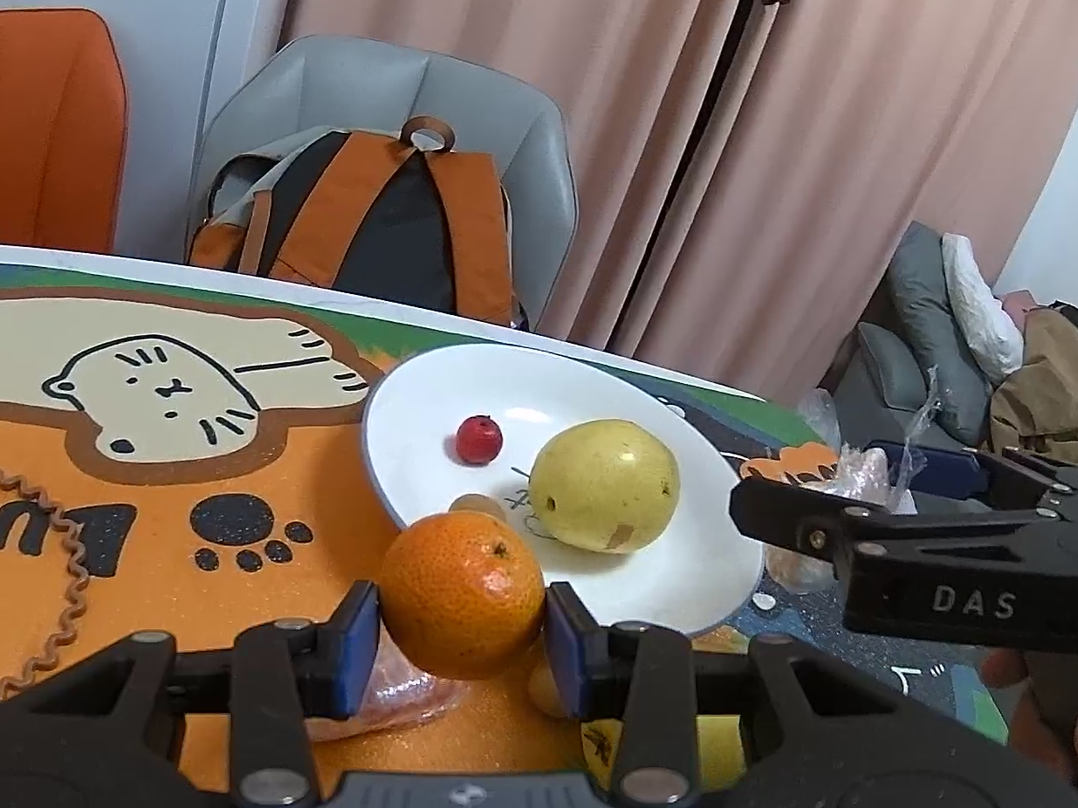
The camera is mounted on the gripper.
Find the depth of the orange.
13.5 centimeters

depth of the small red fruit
32.8 centimeters

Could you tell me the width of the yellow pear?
7.0 centimeters

